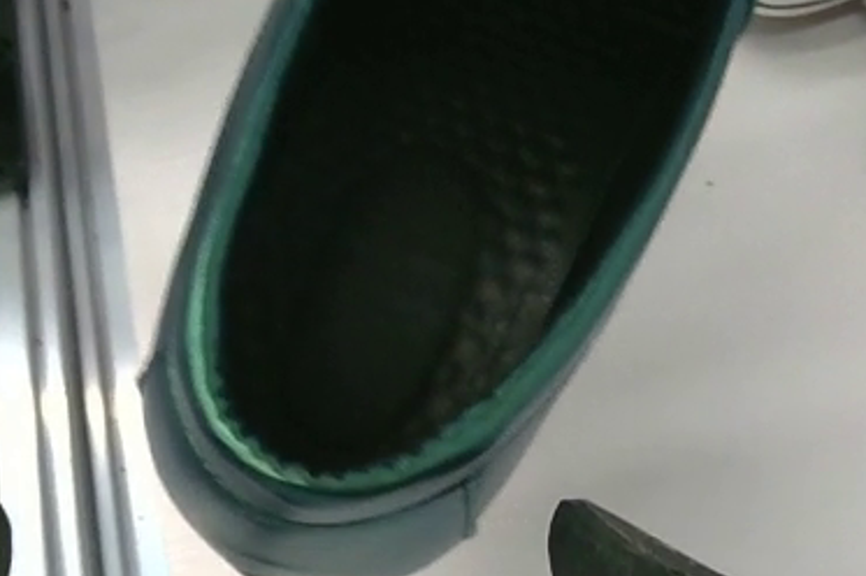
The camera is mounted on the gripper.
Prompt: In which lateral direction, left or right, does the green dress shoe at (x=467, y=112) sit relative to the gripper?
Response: right

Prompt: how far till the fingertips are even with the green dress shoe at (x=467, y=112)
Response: Estimated 90 millimetres.

